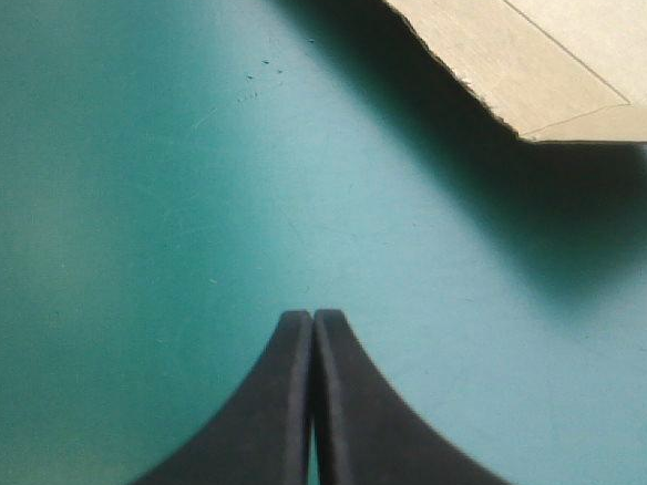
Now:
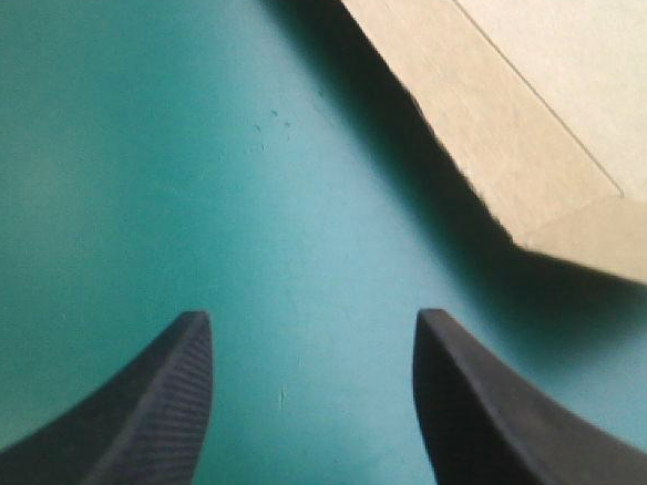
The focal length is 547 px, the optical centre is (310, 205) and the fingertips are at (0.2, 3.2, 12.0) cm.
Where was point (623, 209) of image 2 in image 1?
[631, 110]
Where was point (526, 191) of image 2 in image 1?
[529, 96]
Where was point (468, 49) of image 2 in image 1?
out of view
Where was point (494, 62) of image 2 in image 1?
out of view
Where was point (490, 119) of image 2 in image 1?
[485, 37]
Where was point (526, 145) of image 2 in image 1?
[524, 59]
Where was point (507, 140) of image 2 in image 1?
[504, 55]
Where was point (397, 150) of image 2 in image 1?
[391, 84]
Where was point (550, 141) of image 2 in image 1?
[548, 58]
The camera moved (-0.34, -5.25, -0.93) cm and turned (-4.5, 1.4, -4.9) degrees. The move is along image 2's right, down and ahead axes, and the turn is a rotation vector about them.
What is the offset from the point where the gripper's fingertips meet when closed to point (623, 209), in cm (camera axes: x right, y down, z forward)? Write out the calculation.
In image 1: (631, 110)
Lens distortion: small
With the camera's turn undone = (631, 110) rotated by (4.5, -1.4, 4.9) degrees = (627, 94)
Parallax in y = 94 − 209 = -115 px
Pixels from centre = 94 − 205 = -111 px
Depth = (focal length × move down − pixels from centre × move ahead) / parallax = (547 × (-5.25) − (-111) × (-0.93)) / (-115) = (-2871.75 − 103.23) / (-115) = -2974.98 / (-115) = 25.9 cm
Right of the camera ≈ 14.7 cm
Down from the camera ≈ 0.2 cm
From the fingertips = (right, down, depth) − fingertips = (14.7, 0.2, 25.9) − (0.2, 3.2, 12.0) = (14.5, -3.0, 13.9) cm
If I closed now, would that point be between the fingertips? no
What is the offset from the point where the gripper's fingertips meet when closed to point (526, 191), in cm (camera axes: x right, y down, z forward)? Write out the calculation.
In image 1: (529, 96)
Lens distortion: small
With the camera's turn undone = (529, 96) rotated by (4.5, -1.4, 4.9) degrees = (528, 71)
Parallax in y = 71 − 191 = -120 px
Pixels from centre = 71 − 205 = -134 px
Depth = (focal length × move down − pixels from centre × move ahead) / parallax = (547 × (-5.25) − (-134) × (-0.93)) / (-120) = (-2871.75 − 124.62) / (-120) = -2996.37 / (-120) = 25.0 cm
Right of the camera = (x − centre x) × depth / focal length = (526 − 310) × 25.0 / 547 = 9.9 cm
Down from the camera = (y − centre y) × depth / focal length = (191 − 205) × 25.0 / 547 = -0.6 cm
From the fingertips = (right, down, depth) − fingertips = (9.9, -0.6, 25.0) − (0.2, 3.2, 12.0) = (9.7, -3.8, 13.0) cm
If I closed now, would that point be between the fingertips? no
